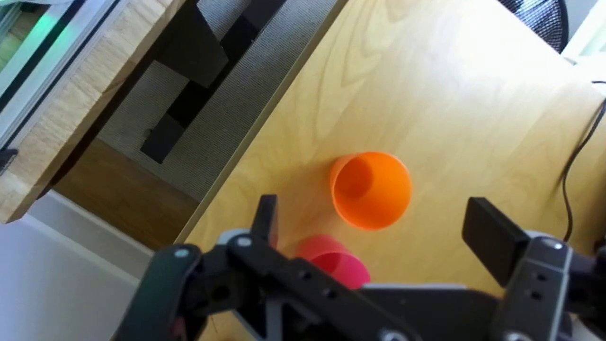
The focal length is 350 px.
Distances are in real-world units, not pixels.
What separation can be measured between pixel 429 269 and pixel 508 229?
33.3cm

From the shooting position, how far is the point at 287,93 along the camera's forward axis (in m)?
0.387

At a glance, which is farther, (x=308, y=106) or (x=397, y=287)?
(x=308, y=106)

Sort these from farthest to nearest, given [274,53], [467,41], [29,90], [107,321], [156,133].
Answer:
[274,53]
[156,133]
[107,321]
[467,41]
[29,90]

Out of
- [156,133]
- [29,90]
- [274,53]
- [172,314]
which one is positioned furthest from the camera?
[274,53]

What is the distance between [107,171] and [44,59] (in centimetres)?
88.5

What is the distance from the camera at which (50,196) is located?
1.099 m

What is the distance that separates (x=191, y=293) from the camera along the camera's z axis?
0.097 meters

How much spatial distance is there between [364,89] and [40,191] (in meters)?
0.411

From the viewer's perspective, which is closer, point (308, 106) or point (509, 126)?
point (308, 106)

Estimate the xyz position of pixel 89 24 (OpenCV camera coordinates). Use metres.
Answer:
(-0.220, -0.151, 0.355)

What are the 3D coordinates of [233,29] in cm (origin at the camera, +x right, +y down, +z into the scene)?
(-20.7, -41.3, 100.4)

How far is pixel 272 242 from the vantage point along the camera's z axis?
0.134 meters

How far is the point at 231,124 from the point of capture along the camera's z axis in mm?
1141

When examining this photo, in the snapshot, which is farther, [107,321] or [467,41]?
[107,321]

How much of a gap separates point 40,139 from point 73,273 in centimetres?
67.0

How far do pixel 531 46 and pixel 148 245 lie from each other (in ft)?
3.897

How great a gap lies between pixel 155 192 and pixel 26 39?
2.849ft

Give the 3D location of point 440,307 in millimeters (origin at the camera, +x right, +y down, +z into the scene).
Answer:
(34, 34, 88)

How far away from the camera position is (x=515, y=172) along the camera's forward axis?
0.426 meters

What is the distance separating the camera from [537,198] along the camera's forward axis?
434mm

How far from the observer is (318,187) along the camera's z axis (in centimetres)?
40.6

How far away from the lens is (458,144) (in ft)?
1.360
